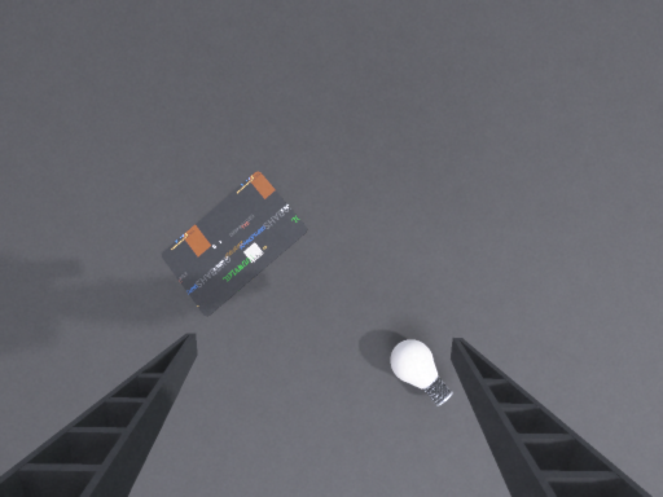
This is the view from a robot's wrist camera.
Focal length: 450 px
(1) How far is the card seen at 233,243 from where the picture was taken?
A. 288 mm
B. 135 mm
Solution: A.
(2) Work out how far pixel 23,176 is from the camera's viewpoint.
A. 680 mm
B. 156 mm
C. 326 mm
Solution: C.
(3) What's the length of the vector from the card seen at 233,243 to the bulb seen at 418,369?
A. 92 mm
B. 138 mm
Solution: B.
(4) What is the distance between the camera and the bulb seen at 418,369?
A. 384 mm
B. 236 mm
Solution: B.
(5) Depth estimate for pixel 178,110, please.
A. 685 mm
B. 313 mm
C. 143 mm
D. 65 mm
Solution: B.
(6) which is deeper pixel 110,87 or pixel 267,370
A. pixel 267,370
B. pixel 110,87
Solution: B.
